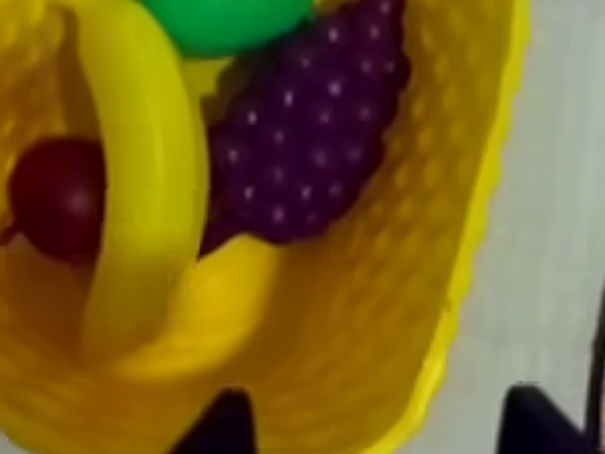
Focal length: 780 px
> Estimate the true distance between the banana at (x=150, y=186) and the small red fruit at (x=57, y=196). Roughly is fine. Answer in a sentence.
The distance is about 5 cm.
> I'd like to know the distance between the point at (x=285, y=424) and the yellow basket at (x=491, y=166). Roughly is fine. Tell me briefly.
Best guess: 11 cm.
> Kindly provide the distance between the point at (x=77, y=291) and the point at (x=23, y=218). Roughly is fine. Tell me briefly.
About 4 cm apart.
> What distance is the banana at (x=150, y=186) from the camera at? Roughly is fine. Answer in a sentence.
It's about 26 cm away.
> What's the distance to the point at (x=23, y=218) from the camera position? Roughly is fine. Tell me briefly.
29 cm.
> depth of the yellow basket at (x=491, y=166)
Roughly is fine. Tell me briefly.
Maybe 25 cm.
